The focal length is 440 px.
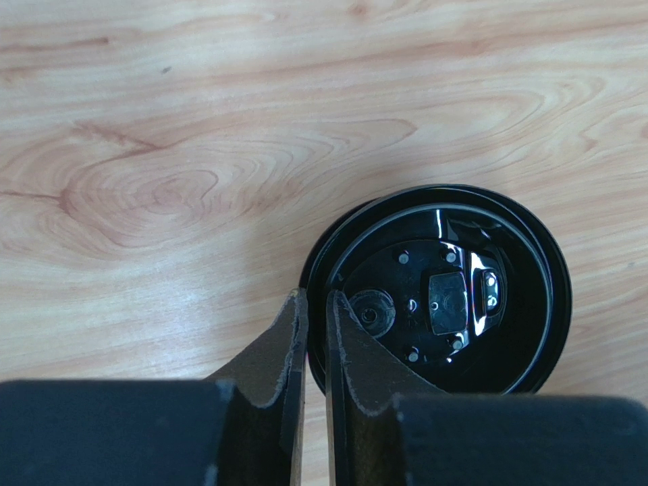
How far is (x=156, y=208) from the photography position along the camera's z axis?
181 millimetres

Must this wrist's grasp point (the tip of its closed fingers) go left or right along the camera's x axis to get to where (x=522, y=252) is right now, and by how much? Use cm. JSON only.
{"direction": "right", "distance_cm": 7.3}

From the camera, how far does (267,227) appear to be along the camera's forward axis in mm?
189

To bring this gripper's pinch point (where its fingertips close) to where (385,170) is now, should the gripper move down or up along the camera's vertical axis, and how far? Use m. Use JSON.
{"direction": "up", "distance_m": 0.052}

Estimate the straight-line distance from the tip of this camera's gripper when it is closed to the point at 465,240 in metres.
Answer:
0.059

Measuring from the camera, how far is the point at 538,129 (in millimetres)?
202

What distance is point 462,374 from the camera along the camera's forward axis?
16.4cm

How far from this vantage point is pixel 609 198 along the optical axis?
212 mm

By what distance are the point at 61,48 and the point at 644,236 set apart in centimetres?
27.6

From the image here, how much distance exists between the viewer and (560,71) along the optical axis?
0.658 feet

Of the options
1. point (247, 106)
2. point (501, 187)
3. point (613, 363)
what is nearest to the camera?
point (247, 106)

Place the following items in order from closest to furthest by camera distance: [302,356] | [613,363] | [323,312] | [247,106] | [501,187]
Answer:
[302,356]
[323,312]
[247,106]
[501,187]
[613,363]

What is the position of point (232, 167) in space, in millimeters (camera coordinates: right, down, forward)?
(-38, -31, 184)

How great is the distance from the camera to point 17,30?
0.165 metres

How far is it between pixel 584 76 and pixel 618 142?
0.118ft

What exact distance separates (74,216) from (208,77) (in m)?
0.078

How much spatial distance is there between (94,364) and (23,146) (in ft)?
0.305

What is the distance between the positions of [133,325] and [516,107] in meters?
0.195

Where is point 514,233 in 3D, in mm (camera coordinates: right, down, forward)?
(68, -3, 156)

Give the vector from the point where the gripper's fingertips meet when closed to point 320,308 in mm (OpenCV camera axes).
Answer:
(1, -2, -26)

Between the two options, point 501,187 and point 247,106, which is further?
point 501,187

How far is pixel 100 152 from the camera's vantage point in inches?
6.89

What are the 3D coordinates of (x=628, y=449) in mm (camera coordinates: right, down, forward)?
(21, 14, 30)

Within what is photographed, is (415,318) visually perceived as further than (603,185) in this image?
No

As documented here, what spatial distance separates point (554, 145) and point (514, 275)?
80 mm

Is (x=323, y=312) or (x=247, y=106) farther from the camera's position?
(x=247, y=106)

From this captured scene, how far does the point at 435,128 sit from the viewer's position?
19.5 centimetres
